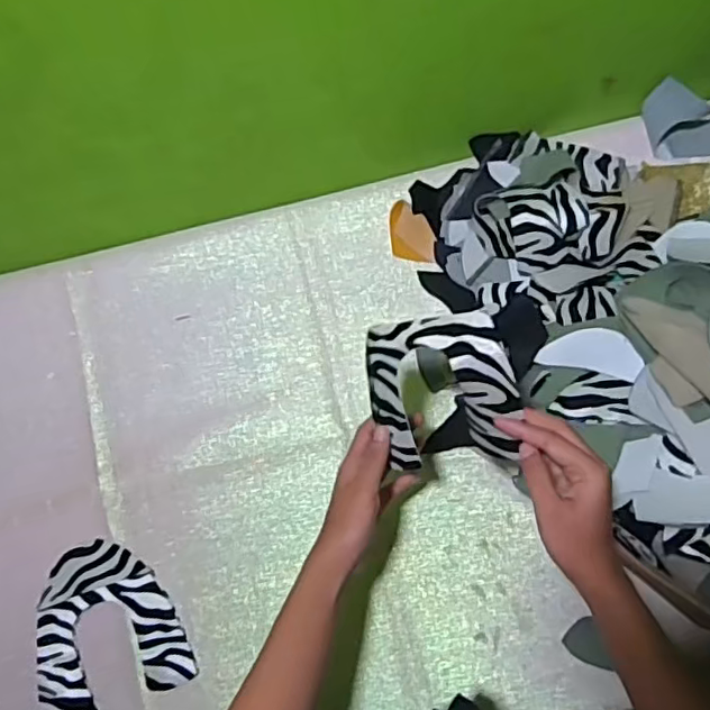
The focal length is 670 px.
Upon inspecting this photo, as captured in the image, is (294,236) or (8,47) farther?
(294,236)

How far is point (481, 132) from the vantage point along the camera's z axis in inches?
30.14

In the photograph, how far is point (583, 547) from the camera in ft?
1.489

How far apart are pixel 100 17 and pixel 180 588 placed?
1.655 feet

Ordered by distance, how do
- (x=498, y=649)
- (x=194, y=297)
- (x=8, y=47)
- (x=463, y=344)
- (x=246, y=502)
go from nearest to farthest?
(x=463, y=344) < (x=8, y=47) < (x=498, y=649) < (x=246, y=502) < (x=194, y=297)

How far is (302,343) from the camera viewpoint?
29.61 inches

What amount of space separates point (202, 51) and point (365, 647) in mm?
557

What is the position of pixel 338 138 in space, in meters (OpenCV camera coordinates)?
(-0.015, -0.220, 0.726)

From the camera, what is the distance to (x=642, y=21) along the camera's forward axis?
0.657 m

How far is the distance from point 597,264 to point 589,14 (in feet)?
0.752

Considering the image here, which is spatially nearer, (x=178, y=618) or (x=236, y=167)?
(x=178, y=618)

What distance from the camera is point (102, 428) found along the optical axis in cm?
74.5

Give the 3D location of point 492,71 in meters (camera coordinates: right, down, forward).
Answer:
(0.138, -0.277, 0.692)

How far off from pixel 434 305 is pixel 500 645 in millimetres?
361

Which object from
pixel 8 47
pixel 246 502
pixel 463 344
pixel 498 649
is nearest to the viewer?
pixel 463 344

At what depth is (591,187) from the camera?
715 millimetres

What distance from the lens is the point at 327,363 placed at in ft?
2.439

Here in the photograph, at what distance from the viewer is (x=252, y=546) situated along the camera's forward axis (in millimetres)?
686

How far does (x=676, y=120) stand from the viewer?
29.04 inches

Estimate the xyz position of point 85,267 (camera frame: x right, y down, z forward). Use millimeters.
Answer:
(-305, -95, 808)

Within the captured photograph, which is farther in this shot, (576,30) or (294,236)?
(294,236)

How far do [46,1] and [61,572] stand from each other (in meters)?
0.508

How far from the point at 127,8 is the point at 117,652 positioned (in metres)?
0.570
